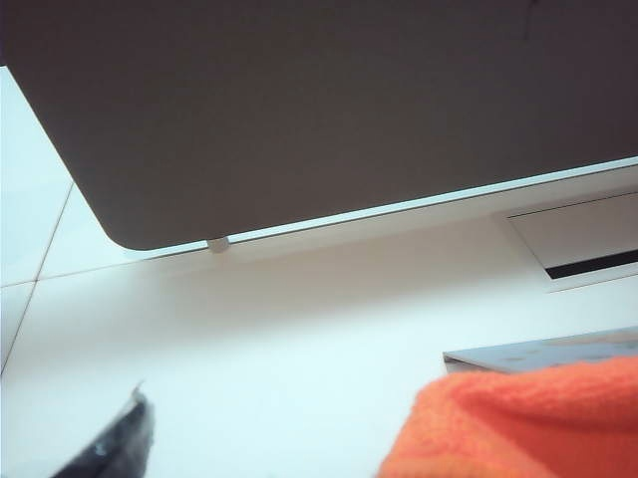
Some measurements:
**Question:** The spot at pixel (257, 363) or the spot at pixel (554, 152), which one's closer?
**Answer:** The spot at pixel (257, 363).

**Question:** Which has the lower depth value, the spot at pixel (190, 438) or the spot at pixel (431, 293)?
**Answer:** The spot at pixel (190, 438).

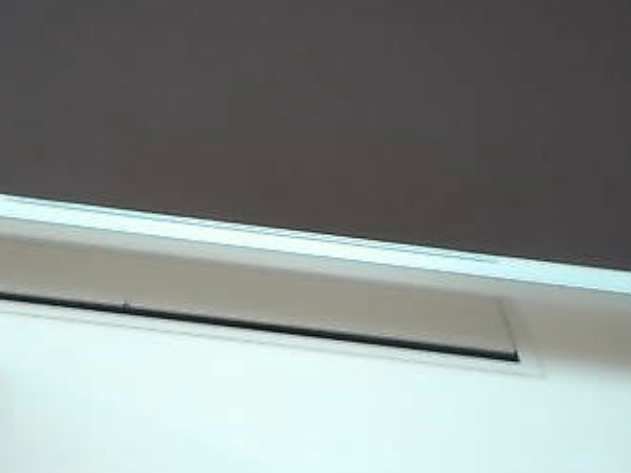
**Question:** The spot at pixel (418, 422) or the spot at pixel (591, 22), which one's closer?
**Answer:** The spot at pixel (418, 422).

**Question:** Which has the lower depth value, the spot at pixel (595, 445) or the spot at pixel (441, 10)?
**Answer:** The spot at pixel (595, 445).

